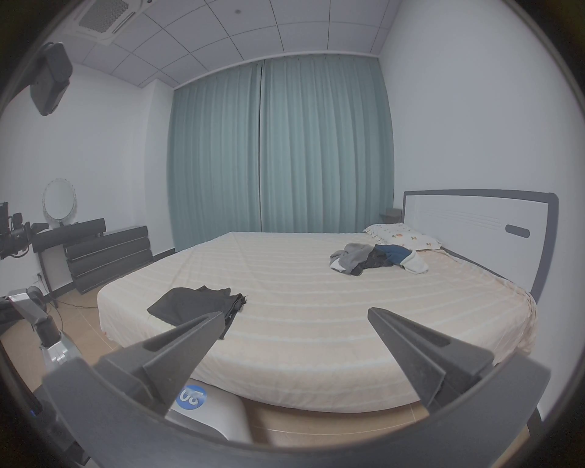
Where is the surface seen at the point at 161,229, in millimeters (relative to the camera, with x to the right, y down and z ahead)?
(-2074, -81, 2060)

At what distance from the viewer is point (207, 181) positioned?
203.5cm

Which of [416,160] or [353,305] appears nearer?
[353,305]

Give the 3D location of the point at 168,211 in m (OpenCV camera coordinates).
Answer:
(-2.046, -0.370, 2.177)

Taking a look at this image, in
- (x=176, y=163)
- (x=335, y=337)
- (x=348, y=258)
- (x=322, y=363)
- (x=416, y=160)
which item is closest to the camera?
(x=322, y=363)

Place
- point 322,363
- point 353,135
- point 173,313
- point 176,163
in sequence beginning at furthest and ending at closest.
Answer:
point 176,163, point 353,135, point 173,313, point 322,363

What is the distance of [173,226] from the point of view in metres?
2.286

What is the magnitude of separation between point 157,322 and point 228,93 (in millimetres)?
2733

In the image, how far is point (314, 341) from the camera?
35.8cm

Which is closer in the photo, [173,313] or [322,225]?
[173,313]

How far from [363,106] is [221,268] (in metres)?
2.365

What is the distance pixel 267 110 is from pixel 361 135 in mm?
1234

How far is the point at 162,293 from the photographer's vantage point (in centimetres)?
52.6

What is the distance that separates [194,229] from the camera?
223.6 centimetres

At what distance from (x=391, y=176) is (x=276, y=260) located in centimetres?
179.7

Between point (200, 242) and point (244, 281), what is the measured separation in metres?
2.006

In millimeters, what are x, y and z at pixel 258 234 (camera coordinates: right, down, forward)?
(-376, -3, 1732)

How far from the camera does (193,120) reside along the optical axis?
1865 mm

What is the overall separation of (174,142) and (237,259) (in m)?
2.514

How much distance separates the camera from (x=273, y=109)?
171.3 centimetres

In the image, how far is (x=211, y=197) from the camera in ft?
6.823

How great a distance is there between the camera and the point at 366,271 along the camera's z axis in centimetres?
74.2

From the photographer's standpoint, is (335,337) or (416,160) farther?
(416,160)
